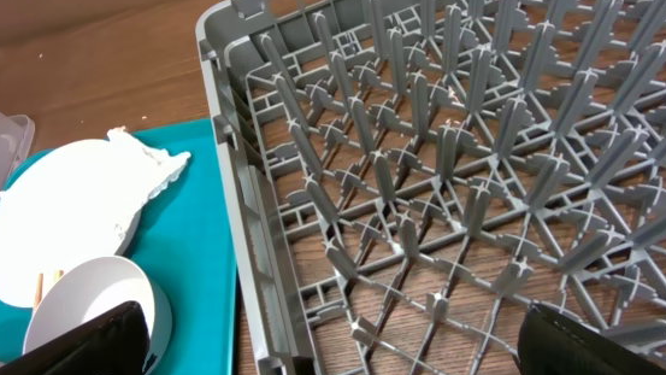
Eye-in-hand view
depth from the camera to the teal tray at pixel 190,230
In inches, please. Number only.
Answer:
15.4
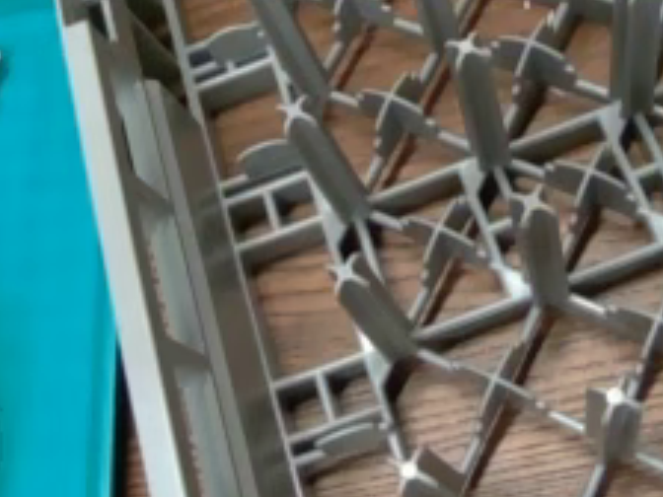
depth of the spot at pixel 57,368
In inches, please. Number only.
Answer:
14.5
